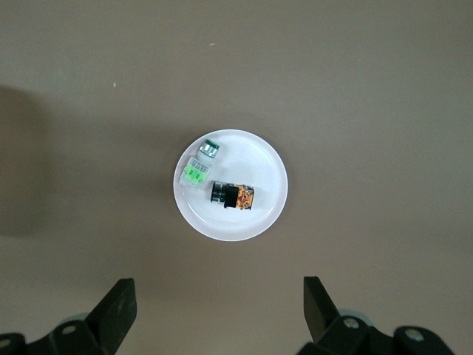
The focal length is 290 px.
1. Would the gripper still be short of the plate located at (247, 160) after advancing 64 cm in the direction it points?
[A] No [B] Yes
[A] No
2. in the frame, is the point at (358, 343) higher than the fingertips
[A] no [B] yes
[A] no
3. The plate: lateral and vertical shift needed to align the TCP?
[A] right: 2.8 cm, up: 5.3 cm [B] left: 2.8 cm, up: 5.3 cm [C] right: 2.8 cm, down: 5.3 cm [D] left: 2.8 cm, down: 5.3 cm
[A] right: 2.8 cm, up: 5.3 cm
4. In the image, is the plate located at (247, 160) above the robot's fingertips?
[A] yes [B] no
[A] yes
